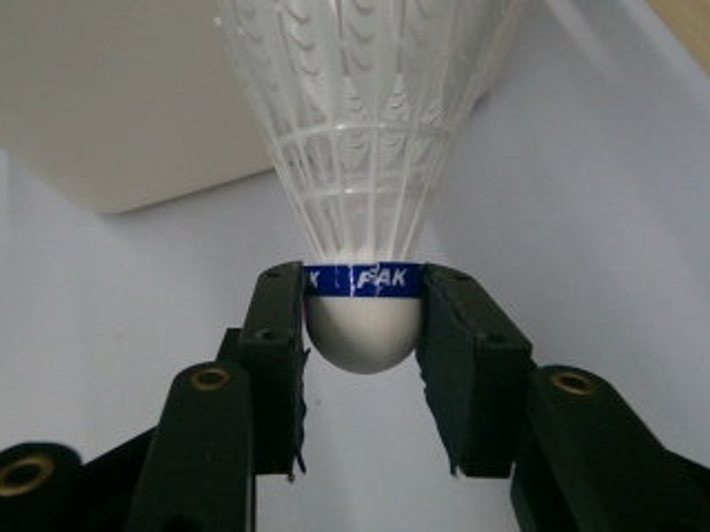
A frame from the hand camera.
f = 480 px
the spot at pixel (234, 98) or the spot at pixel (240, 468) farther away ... the spot at pixel (234, 98)
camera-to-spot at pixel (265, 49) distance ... 8.5 cm
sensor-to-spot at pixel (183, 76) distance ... 17.7 cm
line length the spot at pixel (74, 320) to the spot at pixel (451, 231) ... 19.5 cm
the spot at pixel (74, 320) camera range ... 23.2 cm
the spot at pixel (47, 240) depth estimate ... 25.1 cm
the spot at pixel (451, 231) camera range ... 24.4 cm
